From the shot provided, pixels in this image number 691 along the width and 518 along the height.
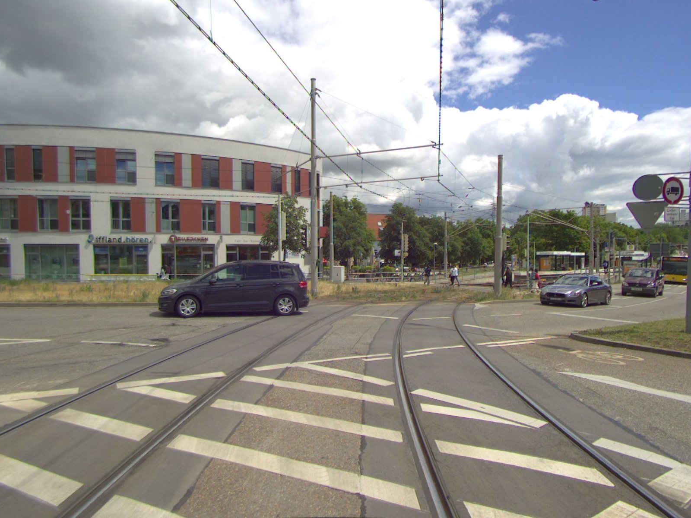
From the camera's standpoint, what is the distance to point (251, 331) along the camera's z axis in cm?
965

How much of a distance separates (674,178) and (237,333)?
33.1ft

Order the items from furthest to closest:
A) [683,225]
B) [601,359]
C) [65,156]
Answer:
[65,156]
[683,225]
[601,359]

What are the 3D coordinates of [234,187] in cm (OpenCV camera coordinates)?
(-1065, -658, 4045)

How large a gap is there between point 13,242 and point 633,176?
42.1m

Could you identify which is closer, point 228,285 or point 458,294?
point 228,285

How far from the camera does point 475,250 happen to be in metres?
62.9

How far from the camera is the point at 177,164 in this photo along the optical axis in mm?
37871

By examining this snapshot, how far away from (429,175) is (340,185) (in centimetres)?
447

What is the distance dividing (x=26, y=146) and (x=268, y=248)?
2146 centimetres

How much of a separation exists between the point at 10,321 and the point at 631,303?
999 inches

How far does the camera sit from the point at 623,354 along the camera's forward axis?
796 cm

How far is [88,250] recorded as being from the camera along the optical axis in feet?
117

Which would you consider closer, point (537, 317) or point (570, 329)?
point (570, 329)

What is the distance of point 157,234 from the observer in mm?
37234

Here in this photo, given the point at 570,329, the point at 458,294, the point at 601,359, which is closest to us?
the point at 601,359

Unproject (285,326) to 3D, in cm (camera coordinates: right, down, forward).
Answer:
(-149, 161, 1040)

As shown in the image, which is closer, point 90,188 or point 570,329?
point 570,329

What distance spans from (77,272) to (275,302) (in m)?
30.6

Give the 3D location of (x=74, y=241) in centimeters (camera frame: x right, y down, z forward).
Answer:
(-2289, -140, 3528)

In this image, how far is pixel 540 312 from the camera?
1569 cm

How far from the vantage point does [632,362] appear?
7.34 meters

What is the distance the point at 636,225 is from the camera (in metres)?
10.3
